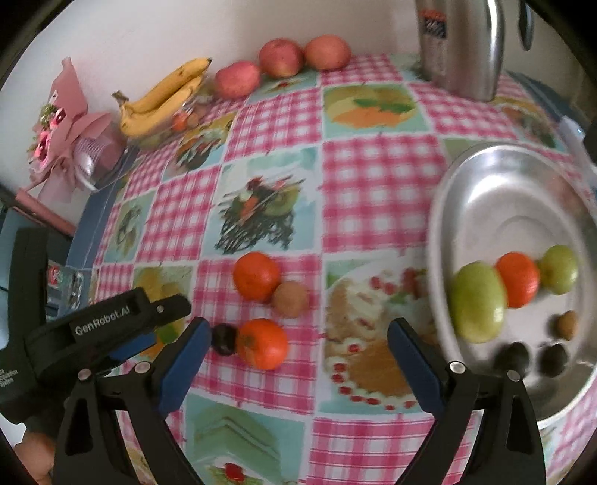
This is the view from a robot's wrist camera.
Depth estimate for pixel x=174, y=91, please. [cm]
29.2

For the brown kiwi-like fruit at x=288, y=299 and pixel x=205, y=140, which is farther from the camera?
pixel x=205, y=140

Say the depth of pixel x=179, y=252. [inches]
9.0

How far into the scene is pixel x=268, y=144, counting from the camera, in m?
0.240

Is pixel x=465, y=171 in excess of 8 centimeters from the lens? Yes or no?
Yes

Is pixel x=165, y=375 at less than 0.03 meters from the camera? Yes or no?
No

